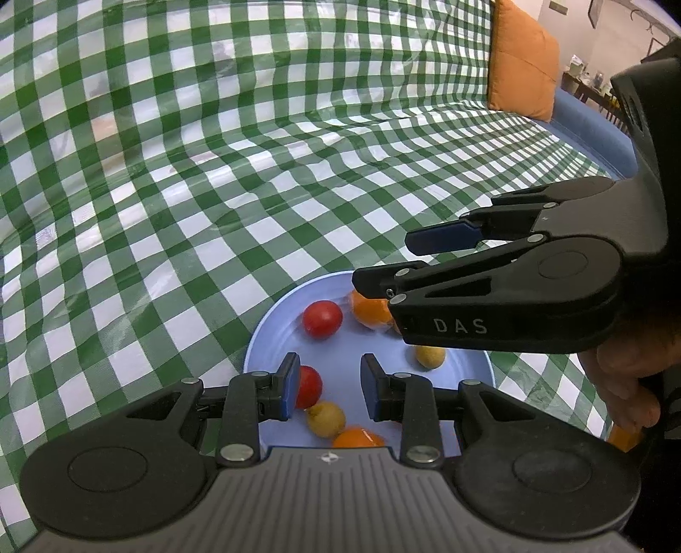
Between pixel (422, 348) and pixel (301, 175), the one more in the foreground is pixel (422, 348).
The depth of pixel (261, 272) is 30 centimeters.
The distance between the camera and pixel (511, 399) comes out to 8 centimeters.
Of pixel (484, 314) and pixel (363, 348), the one in front from the camera's view is pixel (484, 314).
The distance between the lens and pixel (289, 250) is 32 centimeters.
